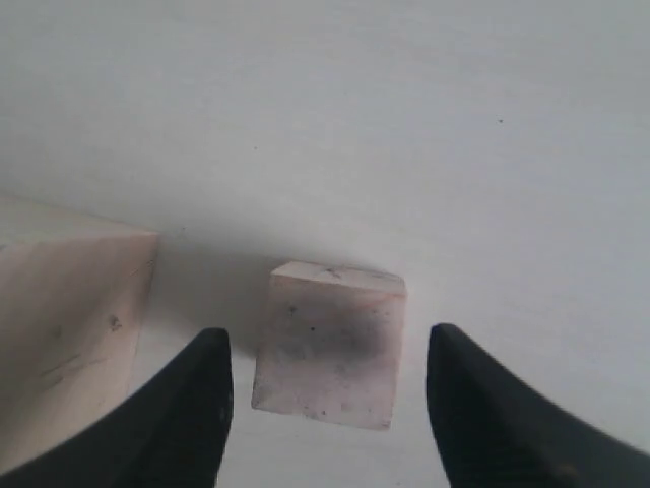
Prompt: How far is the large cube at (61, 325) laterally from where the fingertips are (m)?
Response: left 0.077 meters

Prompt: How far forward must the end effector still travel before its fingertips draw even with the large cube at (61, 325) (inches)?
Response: 1.1 inches

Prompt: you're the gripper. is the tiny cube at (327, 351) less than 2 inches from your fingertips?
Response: yes

